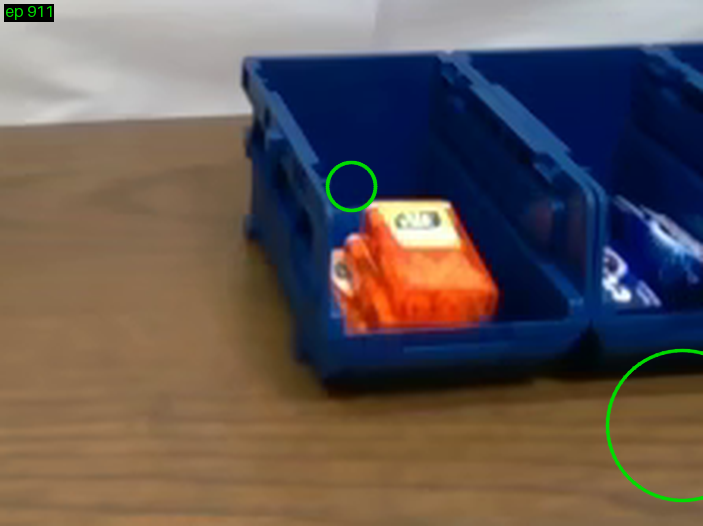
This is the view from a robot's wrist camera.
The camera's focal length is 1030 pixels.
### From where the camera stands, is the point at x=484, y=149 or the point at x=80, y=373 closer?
The point at x=80, y=373

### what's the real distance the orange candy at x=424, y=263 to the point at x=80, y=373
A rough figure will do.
5 inches

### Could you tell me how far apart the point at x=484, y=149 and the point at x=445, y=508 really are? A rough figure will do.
6 inches

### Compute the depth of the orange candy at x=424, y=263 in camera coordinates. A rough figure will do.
16 inches

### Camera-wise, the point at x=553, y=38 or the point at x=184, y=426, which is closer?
The point at x=184, y=426

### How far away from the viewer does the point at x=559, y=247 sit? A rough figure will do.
16 inches

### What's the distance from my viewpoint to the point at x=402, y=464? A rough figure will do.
15 inches

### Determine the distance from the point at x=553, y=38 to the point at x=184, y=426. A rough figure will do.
15 inches

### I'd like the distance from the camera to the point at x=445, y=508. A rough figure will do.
14 inches

